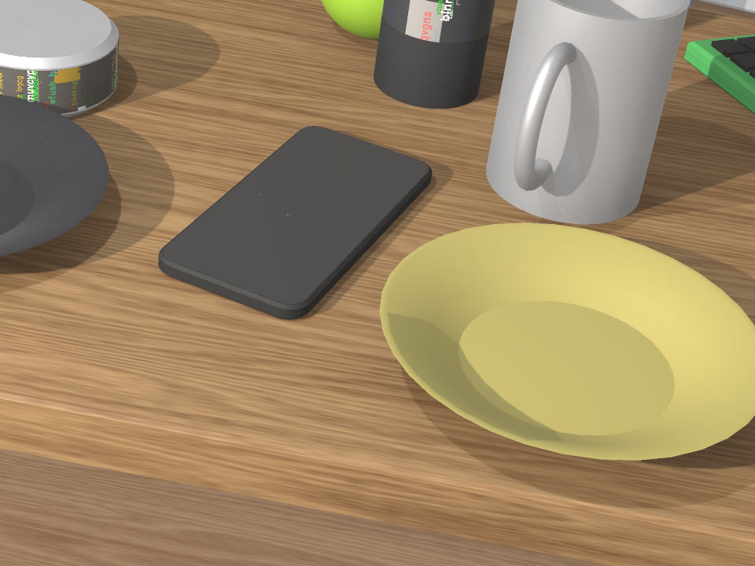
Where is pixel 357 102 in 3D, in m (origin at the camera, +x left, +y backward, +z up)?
(0.011, -0.854, 0.098)

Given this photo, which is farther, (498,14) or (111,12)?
(498,14)

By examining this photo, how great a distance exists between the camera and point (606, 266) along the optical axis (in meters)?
0.720

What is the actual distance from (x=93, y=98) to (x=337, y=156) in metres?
0.130

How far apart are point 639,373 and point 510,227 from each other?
96 mm

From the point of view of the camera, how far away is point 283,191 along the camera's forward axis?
0.752 m

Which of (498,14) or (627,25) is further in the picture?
(498,14)

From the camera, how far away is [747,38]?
94.7 centimetres

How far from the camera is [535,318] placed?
69.8cm

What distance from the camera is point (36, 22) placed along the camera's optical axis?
808 millimetres

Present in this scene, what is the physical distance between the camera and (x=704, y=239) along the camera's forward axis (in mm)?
780

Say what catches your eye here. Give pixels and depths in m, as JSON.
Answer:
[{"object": "phone", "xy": [296, 222], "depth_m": 0.731}, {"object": "mug", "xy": [585, 104], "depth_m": 0.739}]

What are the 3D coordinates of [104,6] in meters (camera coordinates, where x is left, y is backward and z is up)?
(0.159, -0.913, 0.161)

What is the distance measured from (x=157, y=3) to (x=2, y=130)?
0.639ft

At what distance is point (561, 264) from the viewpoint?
2.363 feet

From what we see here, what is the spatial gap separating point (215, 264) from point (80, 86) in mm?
155

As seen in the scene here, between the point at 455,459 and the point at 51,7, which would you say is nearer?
the point at 455,459

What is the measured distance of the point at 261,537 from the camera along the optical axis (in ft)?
6.294
